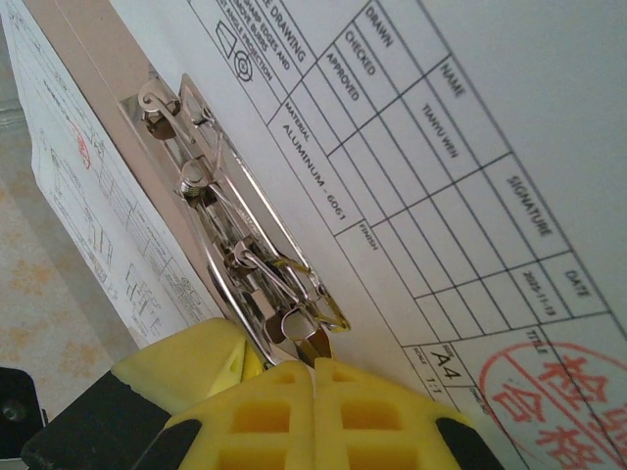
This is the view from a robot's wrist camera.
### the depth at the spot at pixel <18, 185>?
Maybe 60.5 cm.

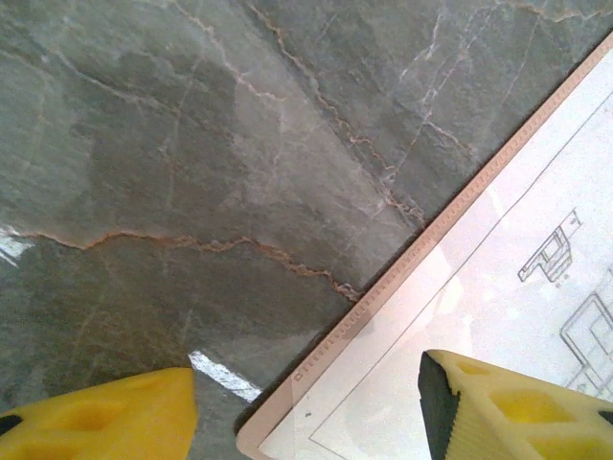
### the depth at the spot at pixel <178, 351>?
Maybe 8.9 cm.

